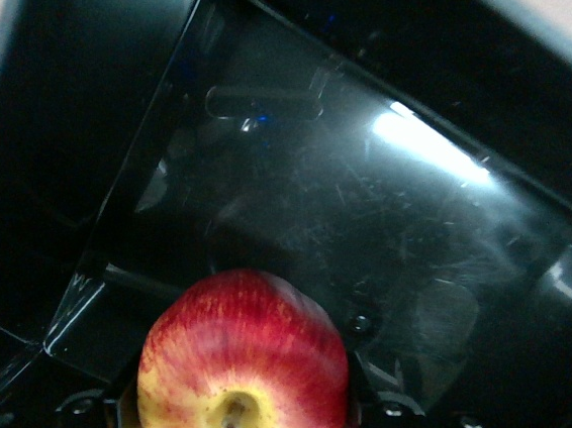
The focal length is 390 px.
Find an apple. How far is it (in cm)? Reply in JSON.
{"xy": [243, 372], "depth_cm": 11.8}
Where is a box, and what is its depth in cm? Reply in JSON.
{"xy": [369, 216], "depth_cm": 19.7}
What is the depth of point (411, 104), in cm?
17.9
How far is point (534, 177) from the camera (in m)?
0.189
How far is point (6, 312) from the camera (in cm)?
16.2
